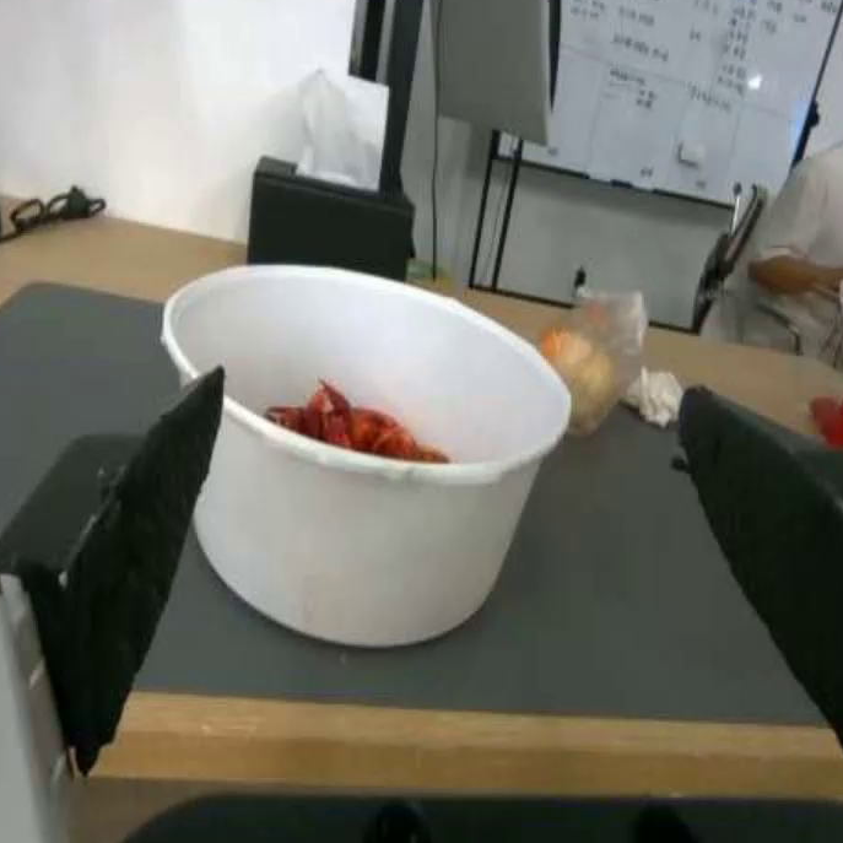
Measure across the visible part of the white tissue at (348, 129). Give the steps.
True size ≈ 9.7 cm
Opposite edges: (305, 124), (383, 133)
Apparent size = √((383 − 305)² + (133 − 124)²) = 79 px
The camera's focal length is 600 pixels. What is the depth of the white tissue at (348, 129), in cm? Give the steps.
Depth = focal length × true size / apparent size = 600 × 9.7 / 79 = 73.7 cm
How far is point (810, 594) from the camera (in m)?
0.091
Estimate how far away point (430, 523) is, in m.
0.267
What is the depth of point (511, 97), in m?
1.830
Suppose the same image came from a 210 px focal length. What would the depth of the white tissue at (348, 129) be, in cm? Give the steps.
Depth = focal length × true size / apparent size = 210 × 9.7 / 79 = 25.8 cm
